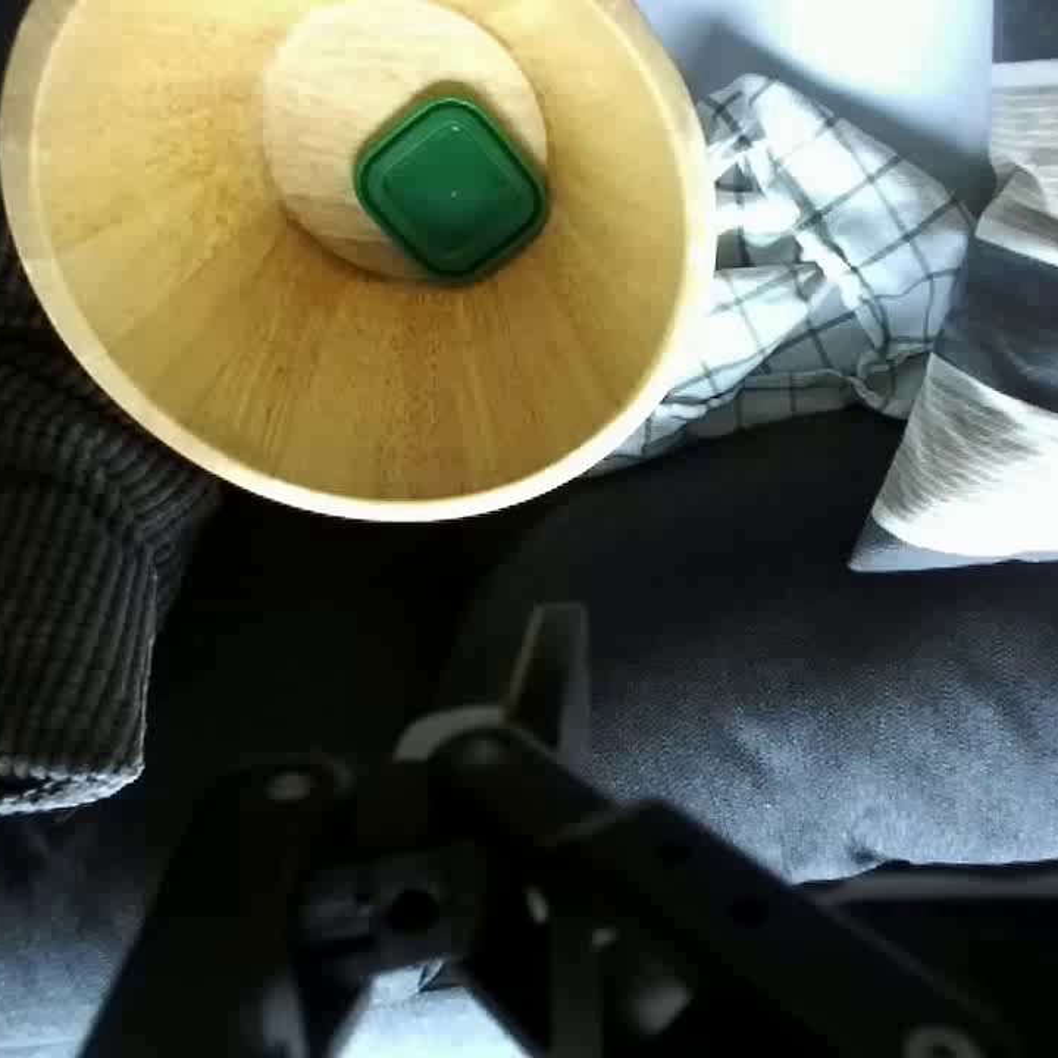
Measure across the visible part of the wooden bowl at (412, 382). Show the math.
Actual size ≈ 30.9 cm
Edge pixels: (22, 261), (713, 261)
Apparent size = 713 - 22 = 691 px
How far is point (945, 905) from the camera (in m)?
0.093
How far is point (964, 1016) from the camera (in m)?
0.072
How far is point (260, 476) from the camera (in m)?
0.558
